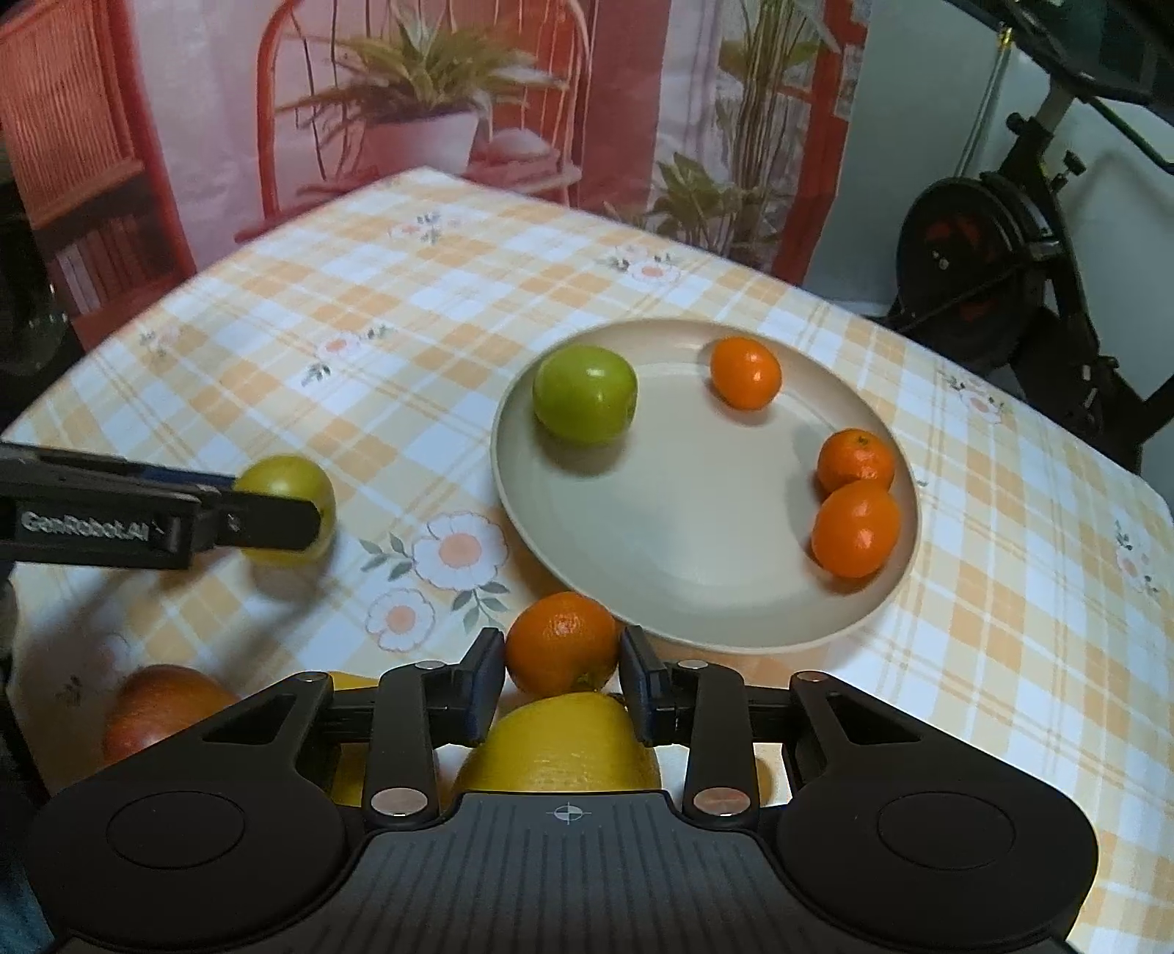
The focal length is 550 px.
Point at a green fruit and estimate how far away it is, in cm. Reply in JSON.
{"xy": [585, 389], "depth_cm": 22.3}
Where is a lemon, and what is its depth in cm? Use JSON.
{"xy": [577, 740], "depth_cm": 12.2}
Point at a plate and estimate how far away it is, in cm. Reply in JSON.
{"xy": [682, 525], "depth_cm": 22.9}
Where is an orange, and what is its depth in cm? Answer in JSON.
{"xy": [858, 521], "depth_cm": 19.6}
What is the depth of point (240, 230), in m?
0.527
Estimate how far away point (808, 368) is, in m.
0.270
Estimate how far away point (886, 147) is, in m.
0.969
